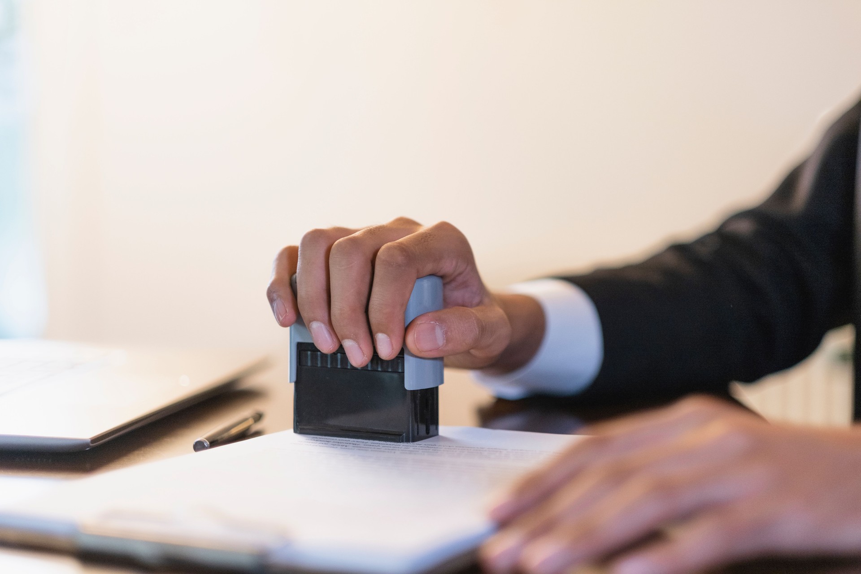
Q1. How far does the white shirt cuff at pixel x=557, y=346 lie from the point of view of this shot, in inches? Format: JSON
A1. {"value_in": 25.3}

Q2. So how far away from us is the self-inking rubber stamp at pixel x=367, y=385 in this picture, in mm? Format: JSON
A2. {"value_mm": 479}

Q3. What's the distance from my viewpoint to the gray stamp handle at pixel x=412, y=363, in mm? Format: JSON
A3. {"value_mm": 469}

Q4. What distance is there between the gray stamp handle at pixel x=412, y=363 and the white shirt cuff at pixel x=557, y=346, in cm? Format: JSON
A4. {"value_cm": 19.5}

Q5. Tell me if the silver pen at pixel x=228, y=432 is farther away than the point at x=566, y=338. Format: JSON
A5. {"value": false}

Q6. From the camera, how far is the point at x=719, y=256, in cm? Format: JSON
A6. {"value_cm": 73.3}

